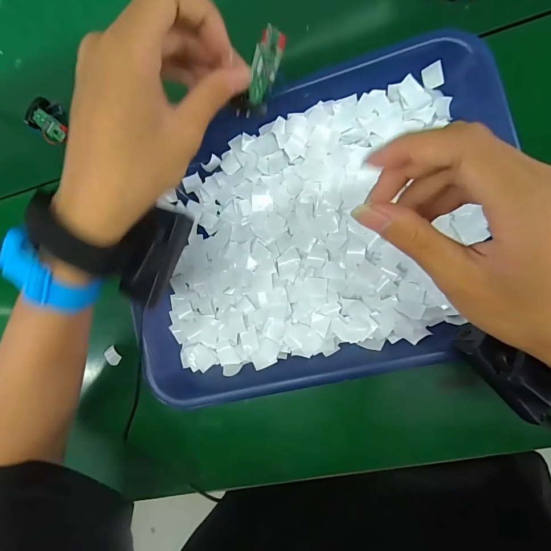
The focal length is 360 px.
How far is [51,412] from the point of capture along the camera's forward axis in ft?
0.90

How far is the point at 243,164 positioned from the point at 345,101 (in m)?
0.10

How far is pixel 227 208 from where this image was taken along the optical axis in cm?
33.4

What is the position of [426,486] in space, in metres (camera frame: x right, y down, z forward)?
(0.126, 0.177, 0.298)

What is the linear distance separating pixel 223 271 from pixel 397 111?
206 millimetres

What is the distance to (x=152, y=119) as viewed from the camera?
0.620 feet

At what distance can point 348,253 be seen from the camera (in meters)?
0.30

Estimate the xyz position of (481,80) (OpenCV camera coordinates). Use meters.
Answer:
(0.158, -0.149, 0.273)

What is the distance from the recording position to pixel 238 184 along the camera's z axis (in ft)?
1.09

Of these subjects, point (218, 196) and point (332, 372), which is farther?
point (218, 196)

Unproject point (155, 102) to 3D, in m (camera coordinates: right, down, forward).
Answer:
(-0.063, -0.091, 0.187)

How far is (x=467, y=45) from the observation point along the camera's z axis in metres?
0.27

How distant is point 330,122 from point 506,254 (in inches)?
8.06

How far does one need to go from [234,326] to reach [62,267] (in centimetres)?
15.4

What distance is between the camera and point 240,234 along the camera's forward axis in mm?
327

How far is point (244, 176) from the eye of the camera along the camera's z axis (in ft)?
1.09

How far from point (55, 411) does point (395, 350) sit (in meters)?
0.27

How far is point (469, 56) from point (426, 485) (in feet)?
1.13

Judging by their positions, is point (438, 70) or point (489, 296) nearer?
point (489, 296)

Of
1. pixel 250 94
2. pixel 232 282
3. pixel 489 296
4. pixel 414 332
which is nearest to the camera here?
pixel 489 296

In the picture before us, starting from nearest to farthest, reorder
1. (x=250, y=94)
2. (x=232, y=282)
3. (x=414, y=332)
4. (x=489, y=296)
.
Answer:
1. (x=489, y=296)
2. (x=250, y=94)
3. (x=414, y=332)
4. (x=232, y=282)

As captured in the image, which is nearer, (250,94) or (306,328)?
(250,94)

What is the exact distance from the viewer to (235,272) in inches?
12.83
